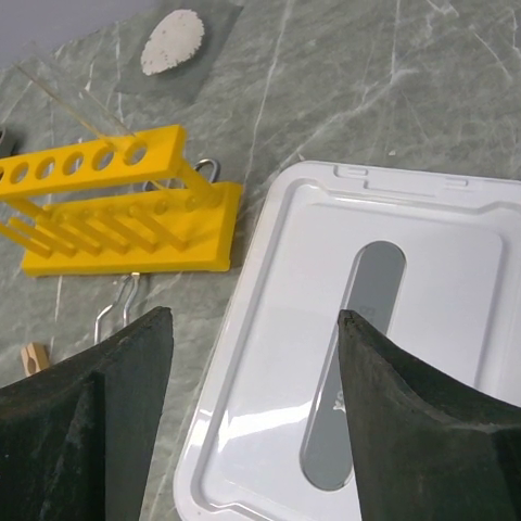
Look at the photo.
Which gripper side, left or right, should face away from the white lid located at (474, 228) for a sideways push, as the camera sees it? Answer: Left
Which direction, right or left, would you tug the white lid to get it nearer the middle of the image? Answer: Left
